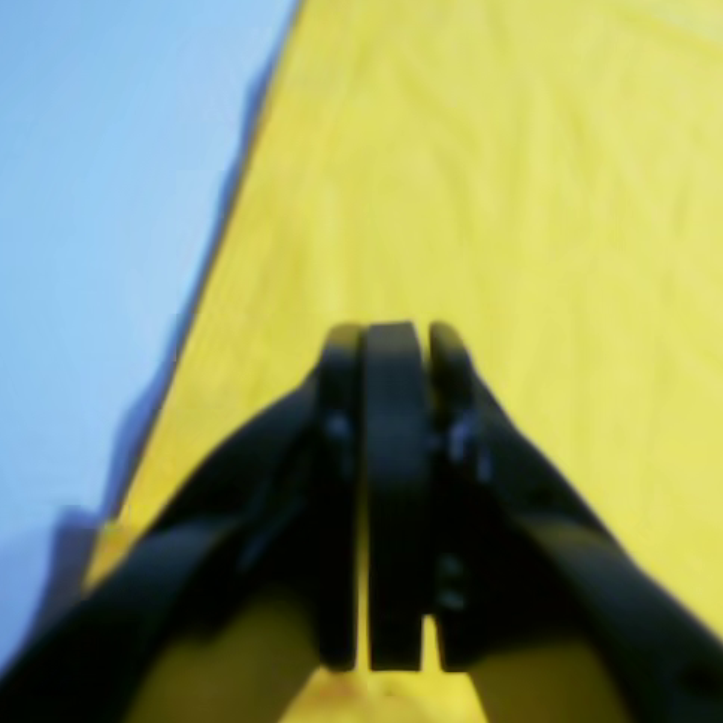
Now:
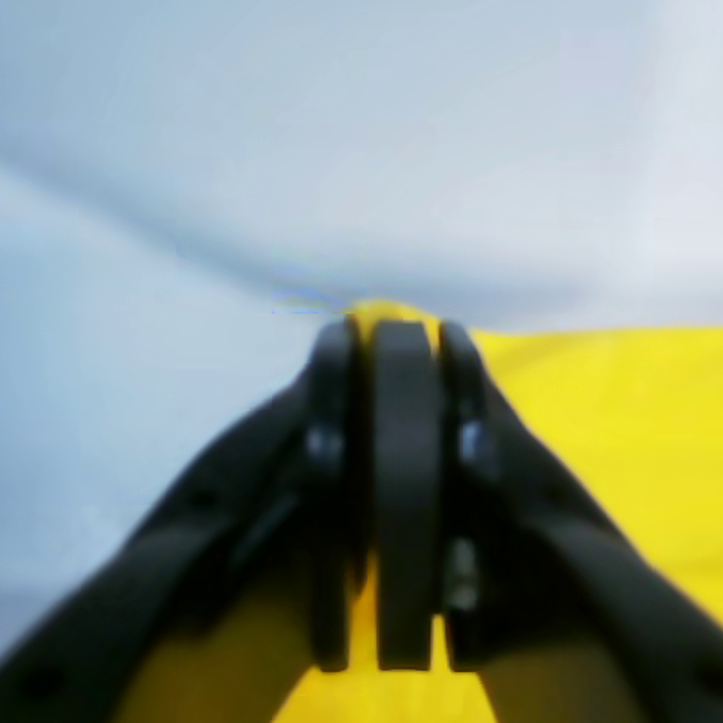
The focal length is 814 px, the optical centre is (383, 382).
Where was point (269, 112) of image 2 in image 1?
out of view
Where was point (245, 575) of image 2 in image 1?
on the gripper
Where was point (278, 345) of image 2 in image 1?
out of view
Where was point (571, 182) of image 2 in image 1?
out of view
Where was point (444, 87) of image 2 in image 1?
out of view
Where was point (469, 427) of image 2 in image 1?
on the gripper
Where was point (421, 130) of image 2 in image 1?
out of view
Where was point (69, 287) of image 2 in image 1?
out of view
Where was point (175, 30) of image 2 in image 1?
out of view
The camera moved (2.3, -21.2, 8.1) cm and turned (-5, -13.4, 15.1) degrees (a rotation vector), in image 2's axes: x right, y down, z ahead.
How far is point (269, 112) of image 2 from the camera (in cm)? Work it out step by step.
Same point in image 1: out of view, so can't triangulate
Estimated depth ≈ 18.8 cm
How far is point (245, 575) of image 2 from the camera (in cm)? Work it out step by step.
Same point in image 1: it moves with the camera, so can't triangulate
Estimated depth ≈ 8.0 cm
